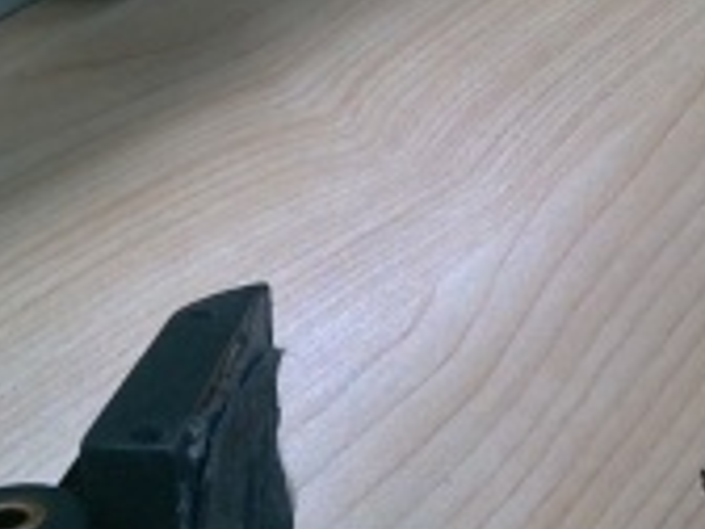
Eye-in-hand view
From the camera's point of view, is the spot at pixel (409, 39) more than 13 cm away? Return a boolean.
True
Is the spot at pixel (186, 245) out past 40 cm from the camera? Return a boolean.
False
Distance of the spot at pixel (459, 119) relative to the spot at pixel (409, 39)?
Approximately 2.7 cm
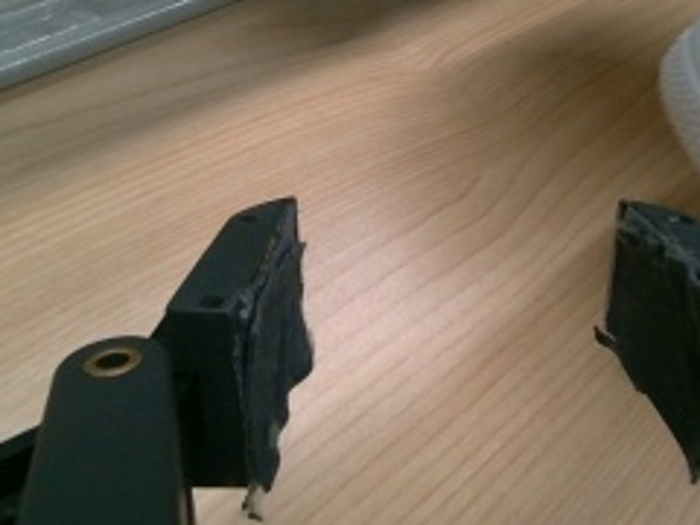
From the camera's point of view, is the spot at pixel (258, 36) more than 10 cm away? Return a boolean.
True
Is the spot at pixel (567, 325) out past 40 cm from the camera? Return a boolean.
False
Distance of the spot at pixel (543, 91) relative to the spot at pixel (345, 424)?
Approximately 15.8 cm
